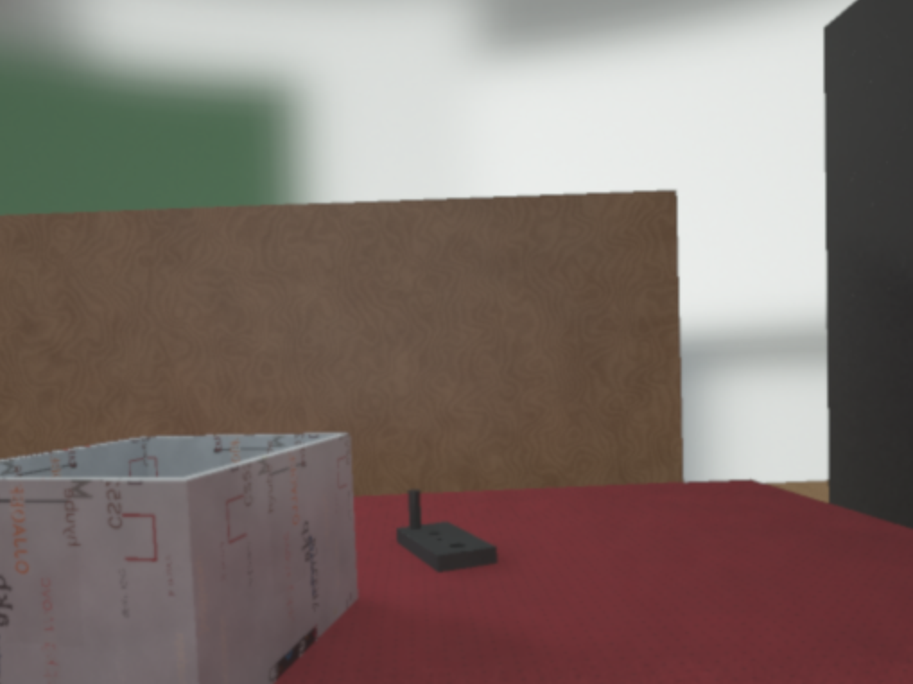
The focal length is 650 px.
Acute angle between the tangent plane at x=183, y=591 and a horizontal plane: 90°
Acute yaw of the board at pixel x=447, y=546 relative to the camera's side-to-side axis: 66°
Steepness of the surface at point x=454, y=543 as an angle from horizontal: 1°
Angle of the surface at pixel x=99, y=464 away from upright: 0°
